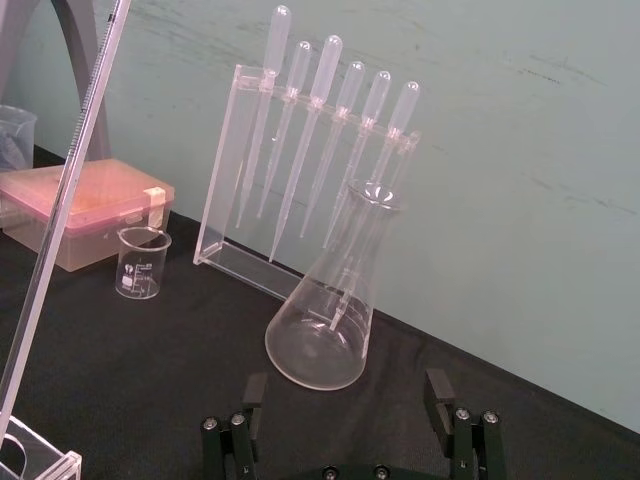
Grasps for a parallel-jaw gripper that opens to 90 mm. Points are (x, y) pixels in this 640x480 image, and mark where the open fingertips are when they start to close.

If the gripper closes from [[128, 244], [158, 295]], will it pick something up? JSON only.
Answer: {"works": true}

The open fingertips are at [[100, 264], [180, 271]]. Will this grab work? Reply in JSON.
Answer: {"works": true}

